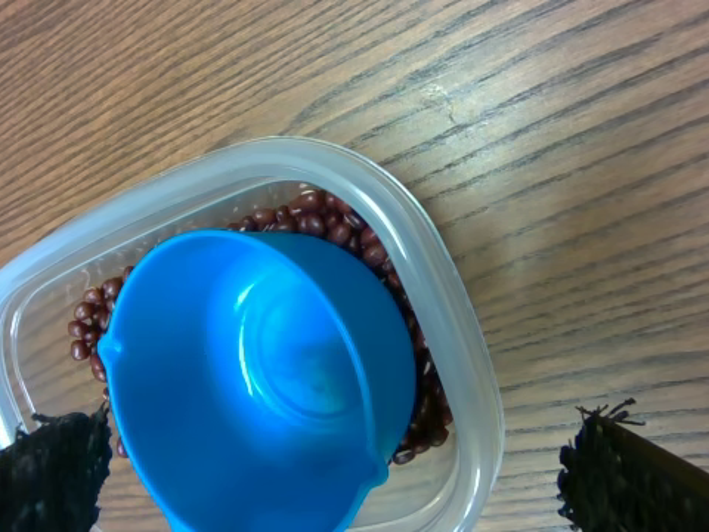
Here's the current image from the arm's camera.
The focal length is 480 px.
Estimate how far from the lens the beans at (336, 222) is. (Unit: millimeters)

137

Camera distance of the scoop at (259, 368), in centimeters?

16.9

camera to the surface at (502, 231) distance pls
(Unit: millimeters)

167

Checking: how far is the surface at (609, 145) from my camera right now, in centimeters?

15.3

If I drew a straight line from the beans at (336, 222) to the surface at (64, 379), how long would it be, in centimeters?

19.6

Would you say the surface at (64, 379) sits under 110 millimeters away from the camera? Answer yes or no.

no

